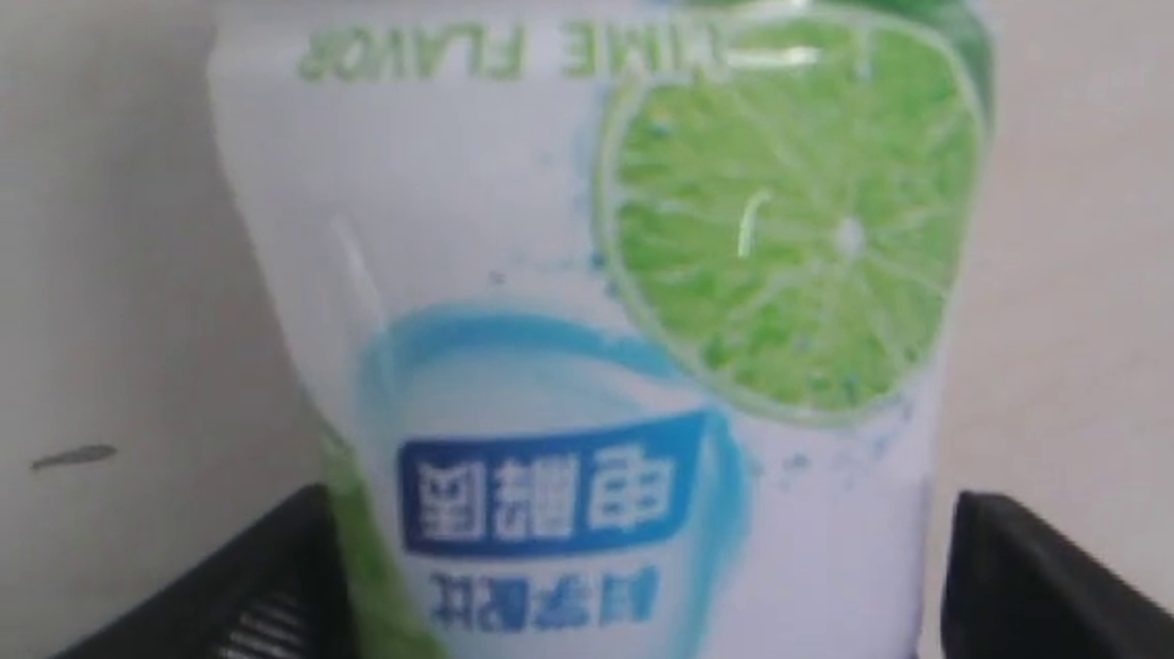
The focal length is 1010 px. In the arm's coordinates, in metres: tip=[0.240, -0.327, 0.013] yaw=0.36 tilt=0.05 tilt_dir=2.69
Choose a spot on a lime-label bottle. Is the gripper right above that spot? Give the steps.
Lime-label bottle: at (621, 255)
Spot straight below the gripper: (671, 561)
Gap right in the image ≈ -0.003 m
Gap up in the image ≈ 0.048 m
Image right, in the arm's axes = (cos(yaw), sin(yaw)) = (cos(0.36), sin(0.36)) = (0.936, 0.352)
Image up, in the arm's axes = (-sin(yaw), cos(yaw)) = (-0.352, 0.936)
Move = gap right * image right + gap up * image up = -0.003 * (0.936, 0.352) + 0.048 * (-0.352, 0.936) = (-0.020, 0.044) m
Goal = tip + move = (0.240, -0.327) + (-0.020, 0.044) = (0.220, -0.283) m
Length of the move = sqrt((-0.020)^2 + 0.044^2) = 0.048 m
Lined up (within 0.02 m)? 0.048 >= 0.02, so no
